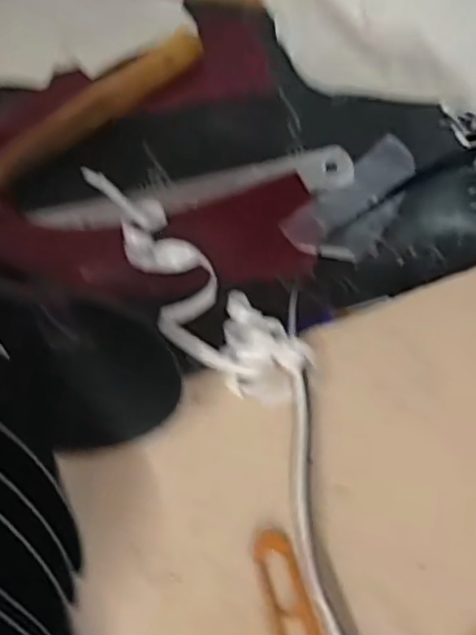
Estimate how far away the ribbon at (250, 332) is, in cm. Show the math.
Edges: (81, 169), (301, 380)
Physical size ≈ 18.3 cm
Size in the image = sqrt((301 - 81)^2 + (380 - 169)^2) = 305 px
Focal length ≈ 630 px
Depth = focal length * physical size / size in the image = 630 * 18.3 / 305 = 37.8 cm
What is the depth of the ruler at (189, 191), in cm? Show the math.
Edges: (40, 226), (352, 160)
Physical size ≈ 20.9 cm
Size in the image = sqrt((352 - 40)^2 + (226 - 160)^2) = 319 px
Depth = focal length * physical size / size in the image = 630 * 20.9 / 319 = 41.3 cm
